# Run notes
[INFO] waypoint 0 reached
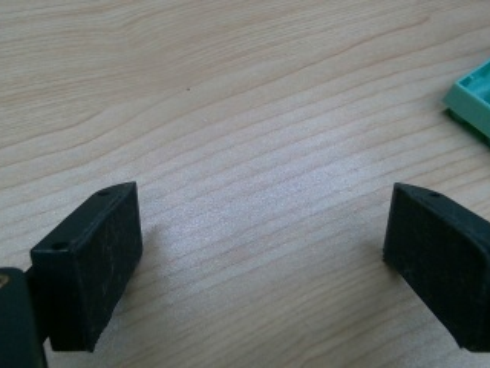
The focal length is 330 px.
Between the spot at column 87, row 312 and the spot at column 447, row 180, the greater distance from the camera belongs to the spot at column 447, row 180.
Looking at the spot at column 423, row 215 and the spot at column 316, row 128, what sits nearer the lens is the spot at column 423, row 215.
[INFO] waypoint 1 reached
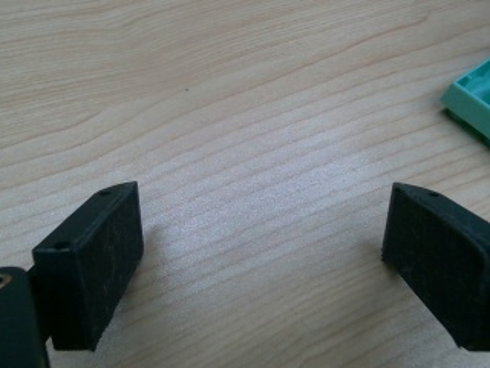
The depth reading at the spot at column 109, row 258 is 6.8cm.
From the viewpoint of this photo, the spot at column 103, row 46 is 14.6cm away.
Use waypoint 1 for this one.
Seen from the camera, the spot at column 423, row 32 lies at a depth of 15.7cm.
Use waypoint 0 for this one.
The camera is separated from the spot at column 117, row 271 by 7.2cm.
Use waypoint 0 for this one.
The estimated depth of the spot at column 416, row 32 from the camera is 15.7cm.
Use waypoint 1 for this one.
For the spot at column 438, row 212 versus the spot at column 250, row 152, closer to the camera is the spot at column 438, row 212.
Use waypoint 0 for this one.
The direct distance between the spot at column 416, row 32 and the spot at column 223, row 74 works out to 9.4cm.
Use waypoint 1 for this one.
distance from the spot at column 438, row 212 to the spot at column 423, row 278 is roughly 1.6cm
